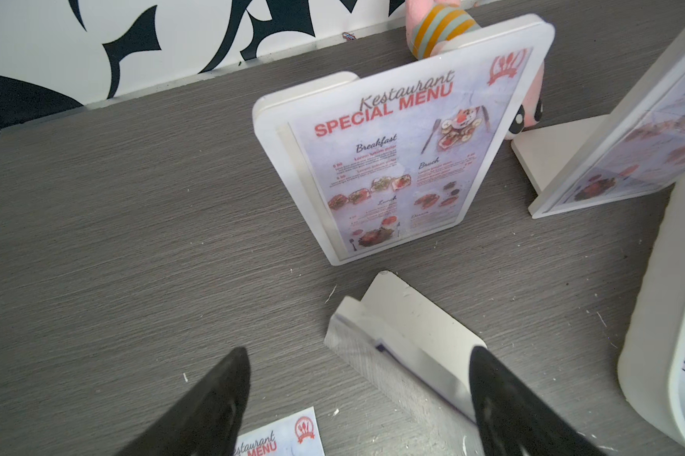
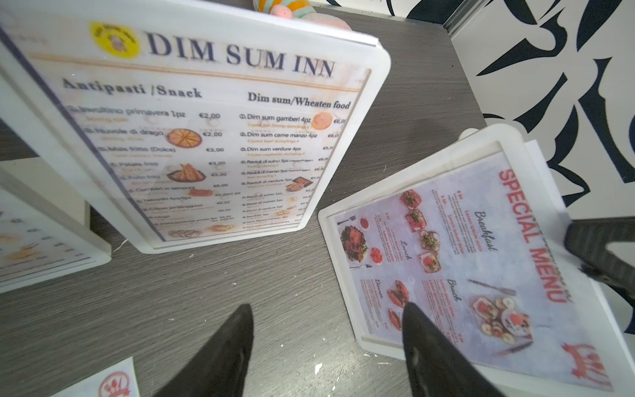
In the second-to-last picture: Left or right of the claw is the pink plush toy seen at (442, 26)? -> Right
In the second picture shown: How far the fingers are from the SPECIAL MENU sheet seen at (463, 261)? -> 13.1 centimetres
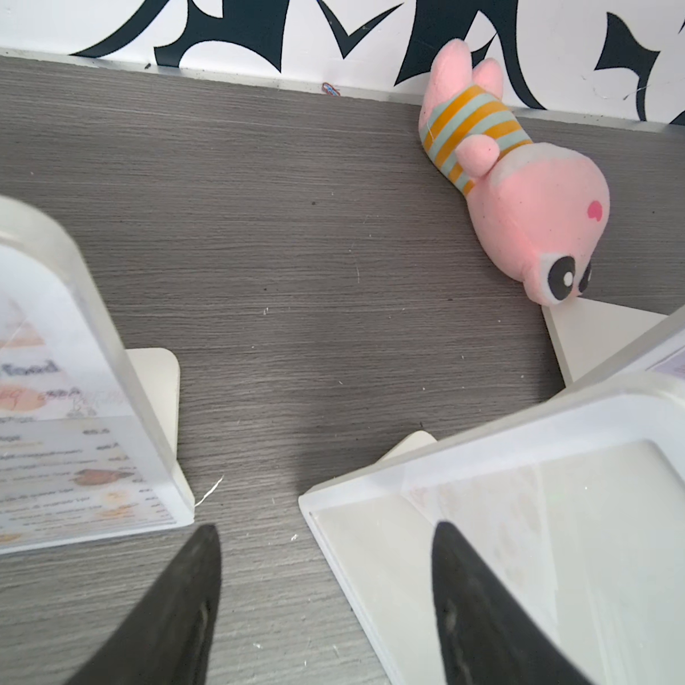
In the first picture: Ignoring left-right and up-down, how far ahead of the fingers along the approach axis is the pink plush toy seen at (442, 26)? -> 31.5 centimetres
